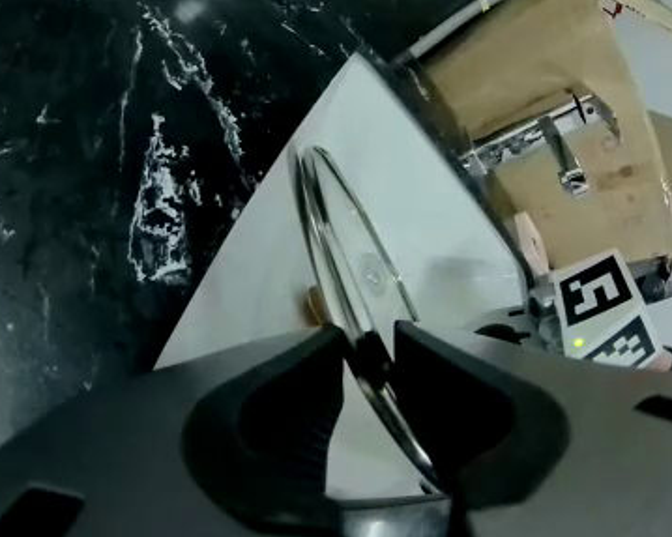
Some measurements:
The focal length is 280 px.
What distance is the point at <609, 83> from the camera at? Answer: 20.3 centimeters
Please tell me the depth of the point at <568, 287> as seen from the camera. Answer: 19.2 centimeters
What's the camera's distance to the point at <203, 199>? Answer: 8.3 centimeters
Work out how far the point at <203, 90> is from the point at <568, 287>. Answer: 27.4 centimeters
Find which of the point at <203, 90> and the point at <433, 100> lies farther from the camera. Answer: the point at <433, 100>
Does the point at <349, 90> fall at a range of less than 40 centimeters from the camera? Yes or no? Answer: yes
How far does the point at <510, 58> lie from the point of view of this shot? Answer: 26.2 centimeters
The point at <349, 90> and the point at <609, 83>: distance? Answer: 33.1 centimeters
